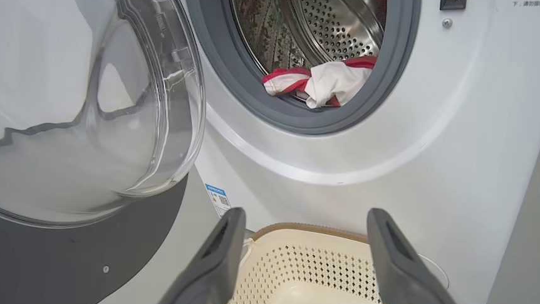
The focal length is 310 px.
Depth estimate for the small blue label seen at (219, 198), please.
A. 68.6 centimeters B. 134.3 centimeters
A
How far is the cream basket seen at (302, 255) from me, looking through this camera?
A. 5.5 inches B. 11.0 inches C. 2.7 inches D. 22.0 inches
D
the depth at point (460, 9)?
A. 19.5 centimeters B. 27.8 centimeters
B
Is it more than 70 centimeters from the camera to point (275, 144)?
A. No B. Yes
A
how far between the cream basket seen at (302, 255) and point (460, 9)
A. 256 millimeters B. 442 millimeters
B
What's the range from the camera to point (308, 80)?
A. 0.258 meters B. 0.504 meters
B
